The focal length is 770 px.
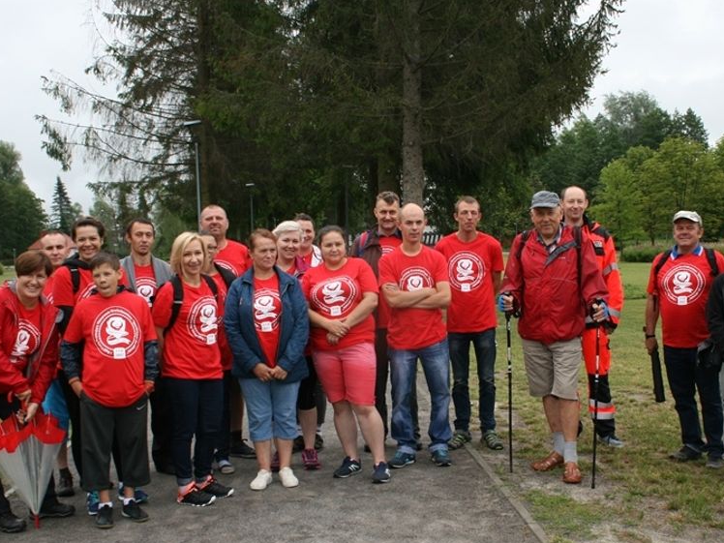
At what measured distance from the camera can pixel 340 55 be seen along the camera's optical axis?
583 inches

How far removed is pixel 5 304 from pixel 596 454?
473 centimetres

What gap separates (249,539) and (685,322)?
3.78 meters

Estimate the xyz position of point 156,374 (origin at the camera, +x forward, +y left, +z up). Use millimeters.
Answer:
(5307, 1399, -701)

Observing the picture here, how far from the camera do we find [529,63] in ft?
46.2

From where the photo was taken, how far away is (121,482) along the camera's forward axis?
535 cm

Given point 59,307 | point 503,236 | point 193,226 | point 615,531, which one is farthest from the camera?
point 503,236

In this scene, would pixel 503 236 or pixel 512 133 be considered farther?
pixel 503 236

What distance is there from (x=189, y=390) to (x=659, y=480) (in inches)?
141

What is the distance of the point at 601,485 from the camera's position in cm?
565

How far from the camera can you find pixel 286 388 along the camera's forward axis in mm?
5859

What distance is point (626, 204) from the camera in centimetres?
7211

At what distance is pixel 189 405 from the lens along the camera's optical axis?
559 centimetres

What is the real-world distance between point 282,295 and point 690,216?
10.9 feet

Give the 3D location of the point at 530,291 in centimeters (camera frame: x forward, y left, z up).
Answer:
(601, -134, -16)

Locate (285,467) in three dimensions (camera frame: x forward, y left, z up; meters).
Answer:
(5.93, 0.59, -1.52)

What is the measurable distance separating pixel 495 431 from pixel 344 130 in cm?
854

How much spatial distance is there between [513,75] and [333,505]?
1021 cm

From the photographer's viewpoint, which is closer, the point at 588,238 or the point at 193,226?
the point at 588,238

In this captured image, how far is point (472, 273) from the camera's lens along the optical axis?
668 centimetres

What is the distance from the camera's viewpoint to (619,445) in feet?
22.1

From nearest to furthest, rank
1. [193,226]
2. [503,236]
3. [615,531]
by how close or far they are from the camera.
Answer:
1. [615,531]
2. [193,226]
3. [503,236]

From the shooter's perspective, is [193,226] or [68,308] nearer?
[68,308]
